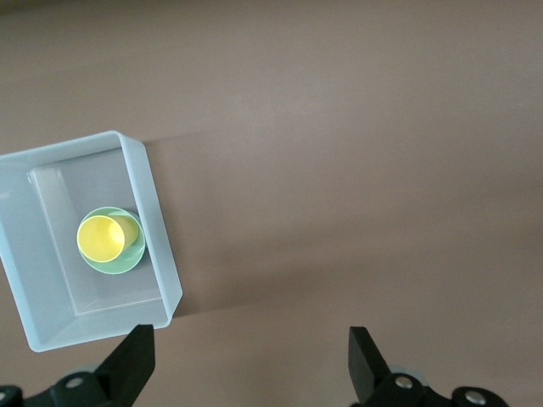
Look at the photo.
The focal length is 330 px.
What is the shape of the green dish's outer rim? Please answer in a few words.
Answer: Round.
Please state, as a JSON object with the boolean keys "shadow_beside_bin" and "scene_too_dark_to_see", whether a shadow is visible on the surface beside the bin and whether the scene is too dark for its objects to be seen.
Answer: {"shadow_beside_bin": true, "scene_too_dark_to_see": false}
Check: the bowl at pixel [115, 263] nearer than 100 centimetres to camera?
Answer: yes
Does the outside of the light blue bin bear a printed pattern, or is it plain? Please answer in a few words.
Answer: It is plain.
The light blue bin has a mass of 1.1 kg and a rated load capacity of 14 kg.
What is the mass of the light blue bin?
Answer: The mass of the light blue bin is 1.1 kg.
